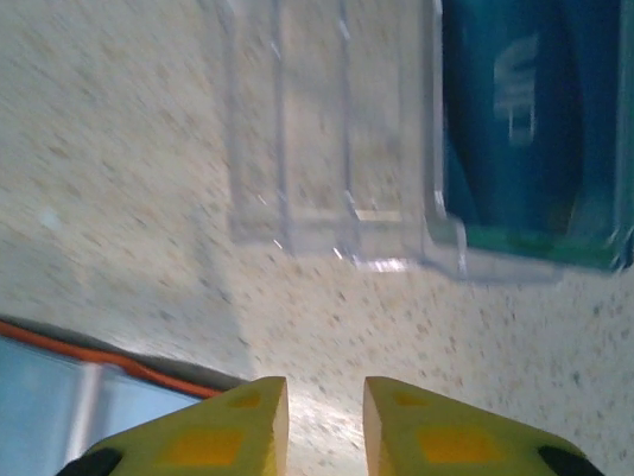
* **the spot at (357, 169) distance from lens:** 8.0 inches
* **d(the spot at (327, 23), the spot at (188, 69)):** 2.5 inches
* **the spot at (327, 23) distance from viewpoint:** 7.7 inches
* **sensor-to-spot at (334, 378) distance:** 8.6 inches
